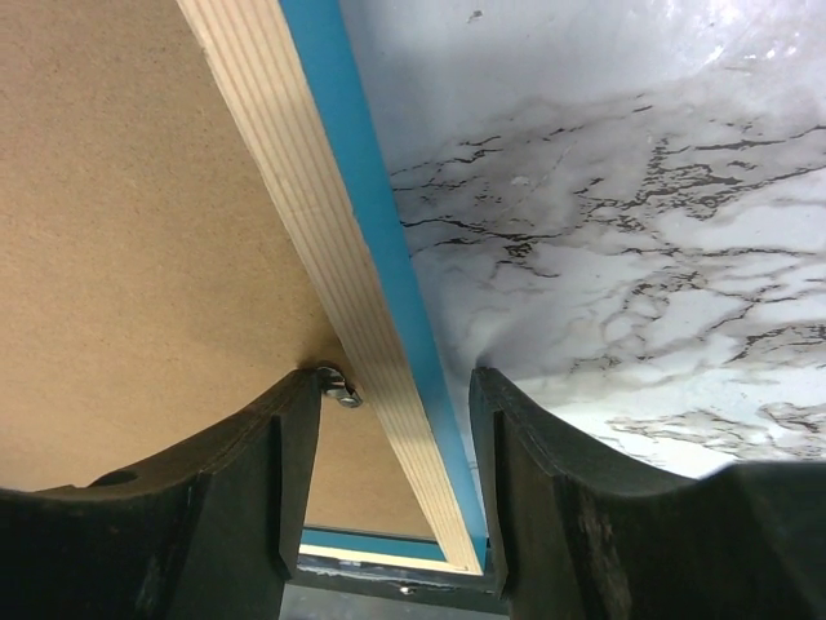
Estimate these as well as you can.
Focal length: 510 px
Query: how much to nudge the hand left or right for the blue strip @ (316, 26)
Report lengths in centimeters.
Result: left 0.9
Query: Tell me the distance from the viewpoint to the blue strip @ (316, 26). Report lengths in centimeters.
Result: 7.8
